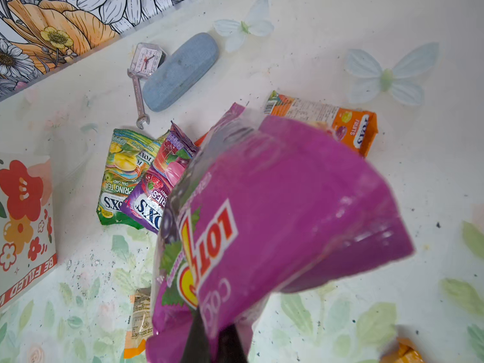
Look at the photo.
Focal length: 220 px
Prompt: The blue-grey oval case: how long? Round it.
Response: 16cm

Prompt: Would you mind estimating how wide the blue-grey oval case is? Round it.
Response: 6cm

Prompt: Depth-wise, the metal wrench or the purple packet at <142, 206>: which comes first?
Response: The purple packet

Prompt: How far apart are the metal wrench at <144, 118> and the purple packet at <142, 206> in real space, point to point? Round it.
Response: 17cm

